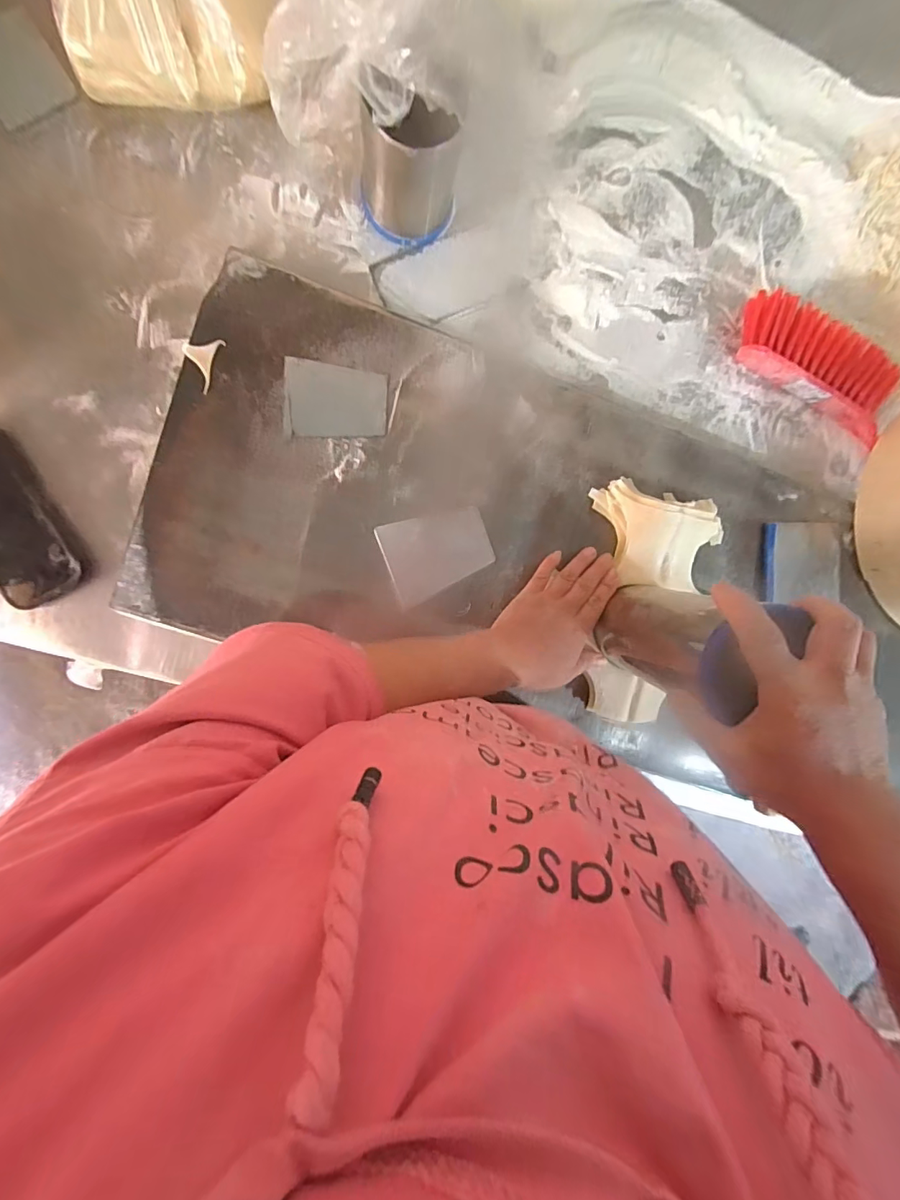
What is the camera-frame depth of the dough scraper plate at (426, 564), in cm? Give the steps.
Opposite edges: (387, 570), (487, 535)
Real size across the view ≈ 10.8 cm
Size in pixels = √((487 − 387)² + (570 − 535)²) = 106 px
Focal length ≈ 480 px
Depth = focal length × real size / size in pixels = 480 × 10.8 / 106 = 48.9 cm
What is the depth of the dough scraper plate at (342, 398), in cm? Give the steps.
Opposite edges: (283, 397), (387, 397)
Real size across the view ≈ 10.1 cm
Size in pixels = 387 − 283 = 104 px
Depth = focal length × real size / size in pixels = 480 × 10.1 / 104 = 46.6 cm
